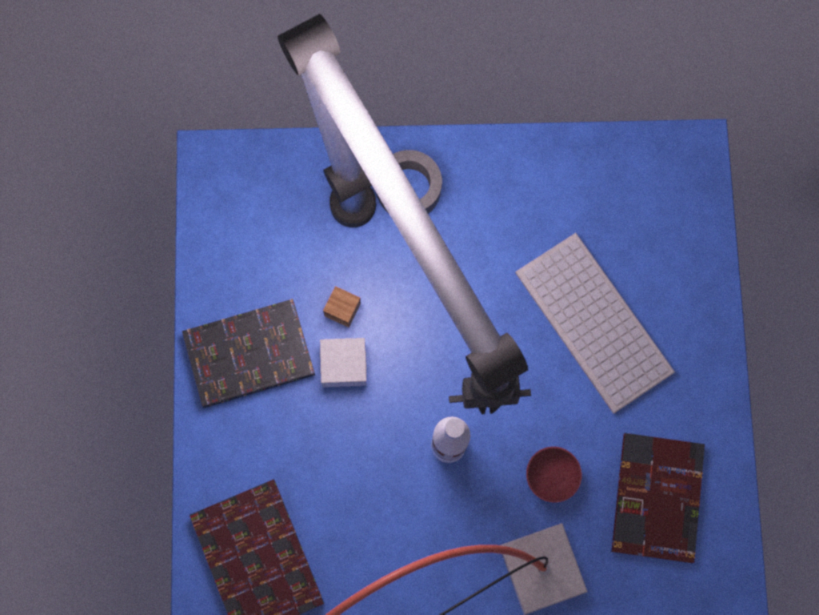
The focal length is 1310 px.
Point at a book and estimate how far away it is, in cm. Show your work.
Pixel: (658, 498)
Edges: (652, 557), (665, 438)
Size in the image = sqrt((665 - 652)**2 + (557 - 438)**2) = 120 px
Actual size ~ 20.3 cm
Distance = focal length * actual size / size in the image = 1310 * 20.3 / 120 = 221.6 cm
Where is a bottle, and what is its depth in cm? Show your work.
Pixel: (450, 440)
Edges: (433, 434), (467, 445)
Size in the image = sqrt((467 - 433)**2 + (445 - 434)**2) = 36 px
Actual size ~ 5.6 cm
Distance = focal length * actual size / size in the image = 1310 * 5.6 / 36 = 203.8 cm
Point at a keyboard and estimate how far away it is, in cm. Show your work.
Pixel: (594, 323)
Edges: (546, 252), (644, 392)
Size in the image = sqrt((644 - 546)**2 + (392 - 252)**2) = 171 px
Actual size ~ 29.9 cm
Distance = focal length * actual size / size in the image = 1310 * 29.9 / 171 = 229.1 cm
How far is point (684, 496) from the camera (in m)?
2.231
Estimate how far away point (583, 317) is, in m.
2.294
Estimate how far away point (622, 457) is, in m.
2.245
